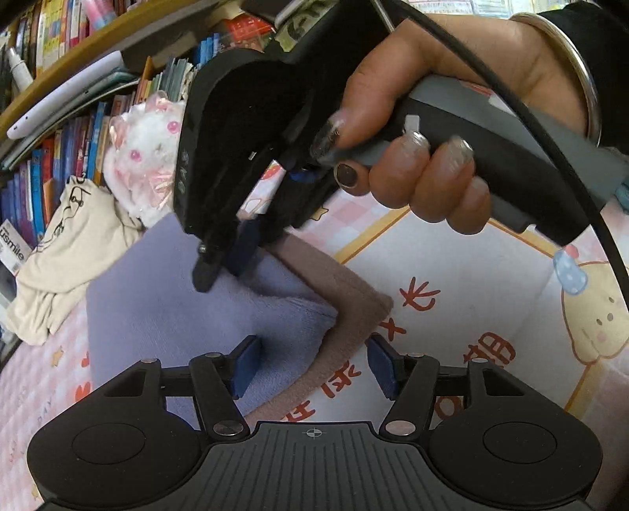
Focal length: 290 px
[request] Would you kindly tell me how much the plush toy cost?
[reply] I'm sorry, but the photo doesn't show what the plush toy cost.
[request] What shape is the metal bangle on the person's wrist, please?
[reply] A round ring
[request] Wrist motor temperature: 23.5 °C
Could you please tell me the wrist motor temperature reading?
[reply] 23.5 °C
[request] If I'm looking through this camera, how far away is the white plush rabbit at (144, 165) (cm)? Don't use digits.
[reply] Thirty-two centimetres.
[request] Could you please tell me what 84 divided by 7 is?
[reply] 84 divided by 7 is 12.
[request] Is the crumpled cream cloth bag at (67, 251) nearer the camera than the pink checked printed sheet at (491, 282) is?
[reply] No.
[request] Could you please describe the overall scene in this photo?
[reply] A hand wearing a metal bangle holds a black and grey gripper-like device over folded purple and brown cloths on a printed, pink checked surface. Behind them are a plush toy, a crumpled cream cloth item and shelves full of books. The black jaws of another gripper reach in from the bottom edge.
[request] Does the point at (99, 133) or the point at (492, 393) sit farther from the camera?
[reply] The point at (99, 133).
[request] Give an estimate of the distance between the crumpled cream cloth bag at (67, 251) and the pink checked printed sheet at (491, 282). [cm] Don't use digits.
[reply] Fifty-four centimetres.
